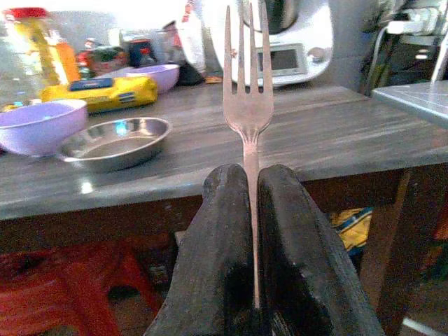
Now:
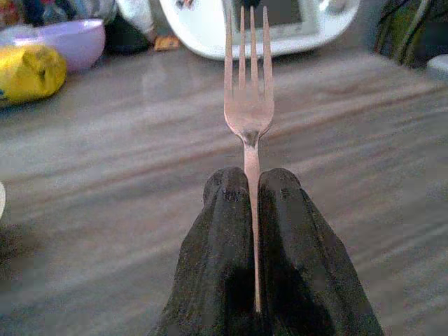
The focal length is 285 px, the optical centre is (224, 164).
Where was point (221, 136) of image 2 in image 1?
hidden
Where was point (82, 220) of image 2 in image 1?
[193, 136]
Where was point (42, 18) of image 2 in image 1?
[139, 63]
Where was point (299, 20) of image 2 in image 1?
[296, 66]
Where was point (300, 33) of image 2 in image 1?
[296, 73]
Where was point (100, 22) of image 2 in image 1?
[176, 65]
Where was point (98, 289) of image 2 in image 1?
[207, 148]
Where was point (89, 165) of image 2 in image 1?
[188, 124]
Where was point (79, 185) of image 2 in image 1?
[187, 129]
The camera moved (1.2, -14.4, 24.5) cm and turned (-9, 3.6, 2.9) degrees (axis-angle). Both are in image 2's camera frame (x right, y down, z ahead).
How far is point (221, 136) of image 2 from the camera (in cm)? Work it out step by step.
Same point in image 1: hidden, so can't triangulate
Estimated depth ≈ 24.8 cm
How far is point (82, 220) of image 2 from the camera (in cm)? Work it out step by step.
Same point in image 1: (193, 136)
Lens distortion: small
With the camera's turn undone = (193, 136) rotated by (9, -3.6, -2.9) degrees = (171, 91)
Disparity in y = 91 - 220 = -129 px
Pixels from centre = 91 - 164 = -73 px
Depth = (focal length · move down - pixels from centre · move ahead) / disparity = (285 · (-14.4) - (-73) · 24.5) / (-129) = (-4104 - (-1788.5)) / (-129) = -2315.5 / (-129) = 17.9 cm
